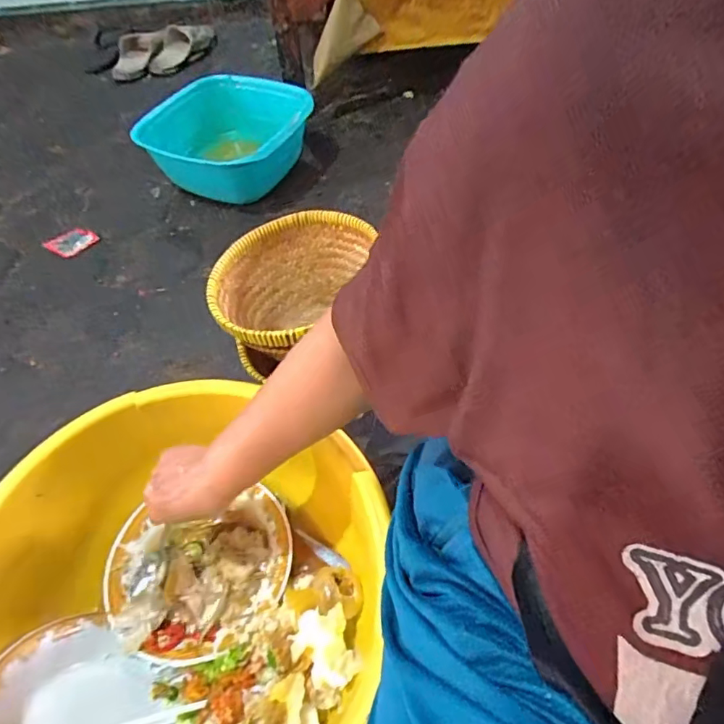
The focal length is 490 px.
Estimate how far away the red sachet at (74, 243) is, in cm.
103.5
